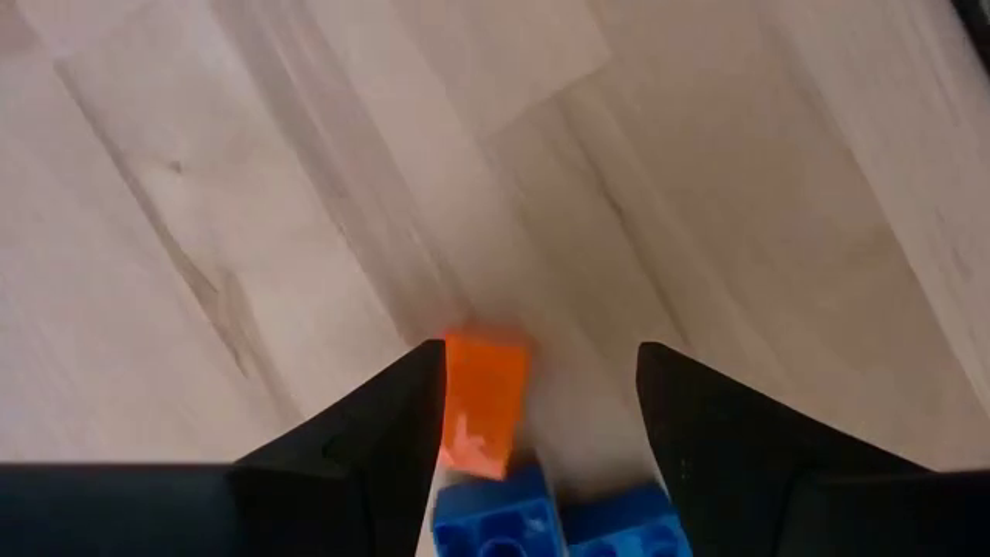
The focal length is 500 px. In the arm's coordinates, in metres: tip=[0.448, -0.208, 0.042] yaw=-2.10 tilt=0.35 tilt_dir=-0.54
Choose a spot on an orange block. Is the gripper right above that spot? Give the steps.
Orange block: pixel (486, 358)
Where the gripper would land: (531, 344)
Offset right in the image: about -0.013 m
Offset up in the image: about -0.001 m
Image right, in the arm's axes = (cos(yaw), sin(yaw)) = (cos(-2.10), sin(-2.10)) = (-0.505, -0.863)
Image up, in the arm's axes = (-sin(yaw), cos(yaw)) = (0.863, -0.505)
Move = offset right * image right + offset up * image up = -0.013 * (-0.505, -0.863) + (-0.001) * (0.863, -0.505) = (0.006, 0.012) m
Target = tip + move = (0.448, -0.208) + (0.006, 0.012) = (0.454, -0.196) m
Length of the move = sqrt(0.006^2 + 0.012^2) = 0.013 m
Lined up (within 0.02 m)? 0.013 < 0.02, so yes
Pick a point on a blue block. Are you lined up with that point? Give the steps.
Blue block: pixel (492, 515)
Where the gripper would land: (531, 344)
Offset right in the image: about -0.011 m
Offset up in the image: about -0.044 m
Image right, in the arm's axes = (cos(yaw), sin(yaw)) = (cos(-2.10), sin(-2.10)) = (-0.505, -0.863)
Image up, in the arm's axes = (-sin(yaw), cos(yaw)) = (0.863, -0.505)
Move = offset right * image right + offset up * image up = -0.011 * (-0.505, -0.863) + (-0.044) * (0.863, -0.505) = (-0.032, 0.032) m
Target = tip + move = (0.448, -0.208) + (-0.032, 0.032) = (0.416, -0.176) m
Length of the move = sqrt((-0.032)^2 + 0.032^2) = 0.045 m
Lined up (within 0.02 m)? 0.045 >= 0.02, so no
